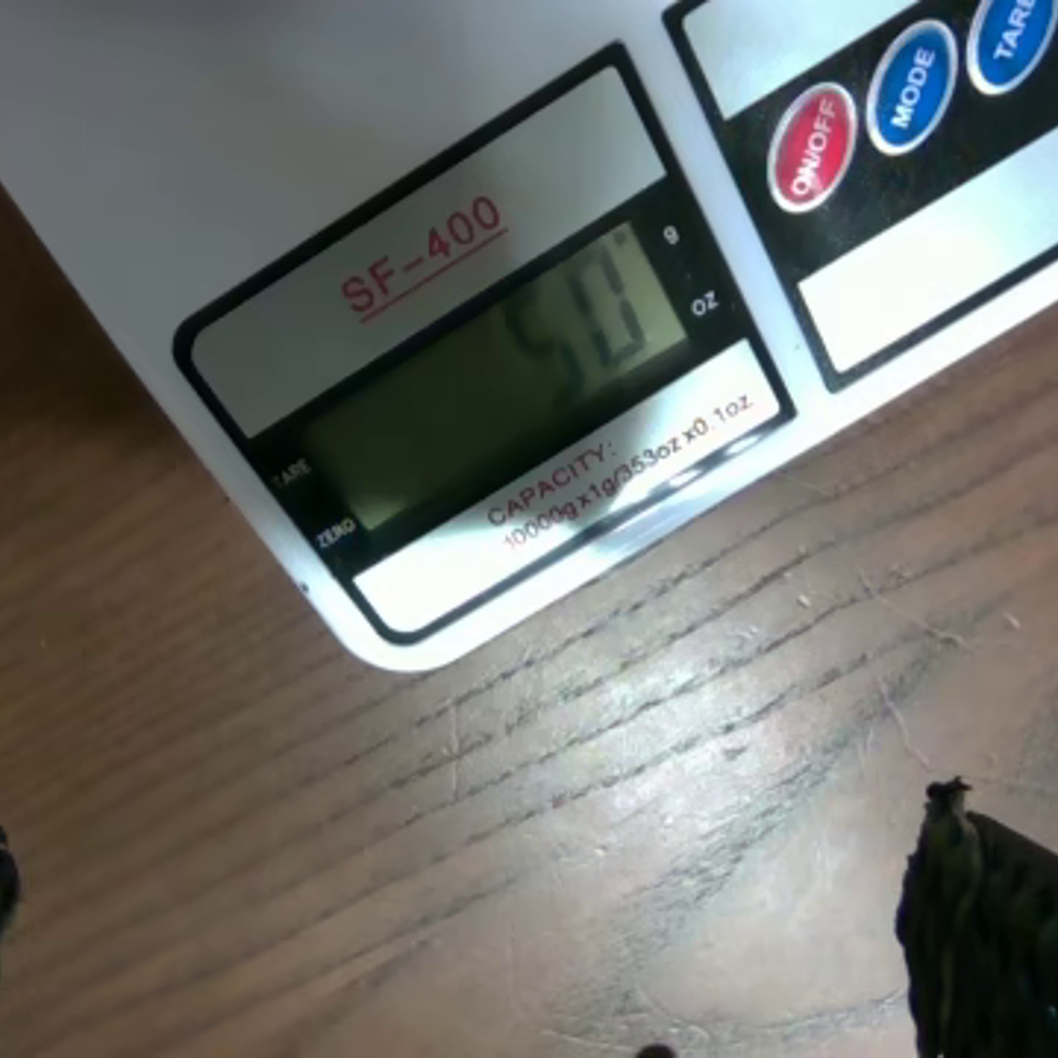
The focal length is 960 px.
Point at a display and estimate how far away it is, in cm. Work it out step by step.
Position in the image: (533, 365)
Edge pixels: (341, 492), (662, 289)
Size in pixels = sqrt((662 - 341)^2 + (492 - 289)^2) = 380 px
True size ≈ 5.1 cm
Depth = focal length * true size / size in pixels = 960 * 5.1 / 380 = 12.9 cm
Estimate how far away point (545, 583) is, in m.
0.14
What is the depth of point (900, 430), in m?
0.15
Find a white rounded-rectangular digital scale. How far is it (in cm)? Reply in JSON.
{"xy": [512, 260], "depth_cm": 12.4}
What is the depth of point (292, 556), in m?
0.14
